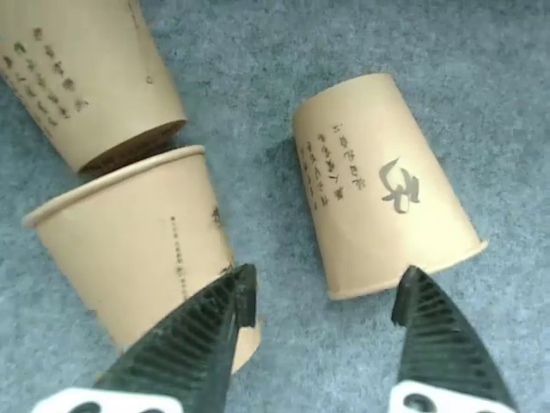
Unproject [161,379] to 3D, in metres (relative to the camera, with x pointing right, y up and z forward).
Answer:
(-0.023, -0.037, 0.082)

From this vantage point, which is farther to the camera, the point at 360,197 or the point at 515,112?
the point at 515,112

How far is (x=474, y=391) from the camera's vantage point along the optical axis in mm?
77

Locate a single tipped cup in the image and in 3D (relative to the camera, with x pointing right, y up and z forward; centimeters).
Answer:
(382, 202), at (4.6, 0.0, 16.3)

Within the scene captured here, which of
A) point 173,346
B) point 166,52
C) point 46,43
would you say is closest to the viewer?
point 173,346

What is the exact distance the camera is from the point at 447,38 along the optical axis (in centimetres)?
24.4

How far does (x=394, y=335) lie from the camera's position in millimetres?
223

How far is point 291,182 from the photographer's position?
22.3 cm

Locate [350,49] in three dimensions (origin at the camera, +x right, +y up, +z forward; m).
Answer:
(0.047, 0.092, 0.235)

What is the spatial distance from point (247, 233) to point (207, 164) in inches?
1.74

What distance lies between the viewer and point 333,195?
175 mm

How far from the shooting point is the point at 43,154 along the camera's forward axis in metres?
0.208

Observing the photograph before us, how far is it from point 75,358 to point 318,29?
0.744 ft

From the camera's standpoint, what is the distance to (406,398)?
0.074 meters

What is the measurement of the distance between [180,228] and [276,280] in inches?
3.48

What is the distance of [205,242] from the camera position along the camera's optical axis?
15.2 cm

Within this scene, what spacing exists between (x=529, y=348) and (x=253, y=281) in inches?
7.78

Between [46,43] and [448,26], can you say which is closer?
[46,43]
